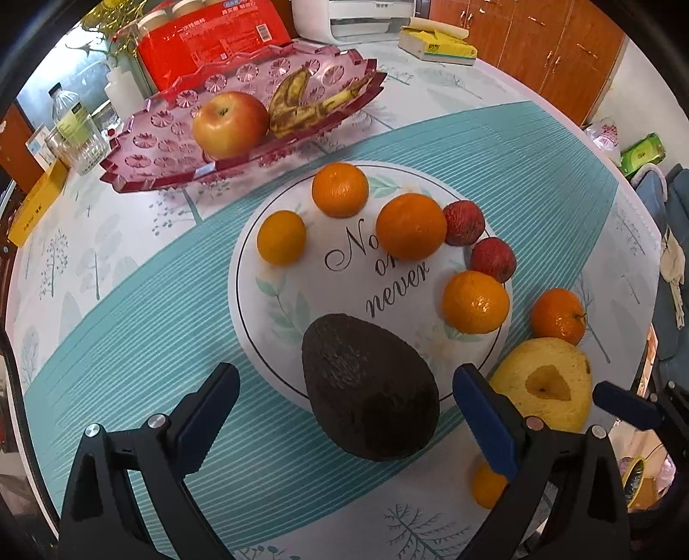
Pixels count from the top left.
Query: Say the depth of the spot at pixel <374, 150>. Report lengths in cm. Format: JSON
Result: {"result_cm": 22.1}
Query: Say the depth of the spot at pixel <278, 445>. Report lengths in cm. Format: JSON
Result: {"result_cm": 13.3}
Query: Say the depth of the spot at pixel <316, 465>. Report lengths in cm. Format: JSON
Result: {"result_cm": 12.9}
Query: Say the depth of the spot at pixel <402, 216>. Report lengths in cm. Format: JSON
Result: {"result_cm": 14.9}
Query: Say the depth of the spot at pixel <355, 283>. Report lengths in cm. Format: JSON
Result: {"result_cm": 17.1}
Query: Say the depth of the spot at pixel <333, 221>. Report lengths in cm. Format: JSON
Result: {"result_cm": 18.9}
